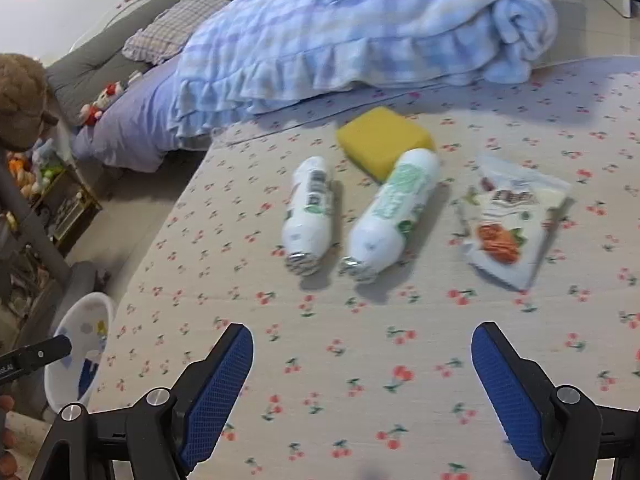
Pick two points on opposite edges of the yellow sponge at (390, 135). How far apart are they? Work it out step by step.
Physical size ~ 6.9 cm
Endpoints: (351, 161), (414, 121)
Size in the image = sqrt((414 - 351)**2 + (161 - 121)**2) = 75 px
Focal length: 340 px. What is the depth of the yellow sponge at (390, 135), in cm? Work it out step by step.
Distance from the camera = focal length * physical size / size in the image = 340 * 6.9 / 75 = 31.3 cm
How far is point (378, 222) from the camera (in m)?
0.224
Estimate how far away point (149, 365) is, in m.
0.251
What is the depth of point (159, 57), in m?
1.291
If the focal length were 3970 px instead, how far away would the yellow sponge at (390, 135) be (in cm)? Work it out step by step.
Distance from the camera = focal length * physical size / size in the image = 3970 * 6.9 / 75 = 365.2 cm
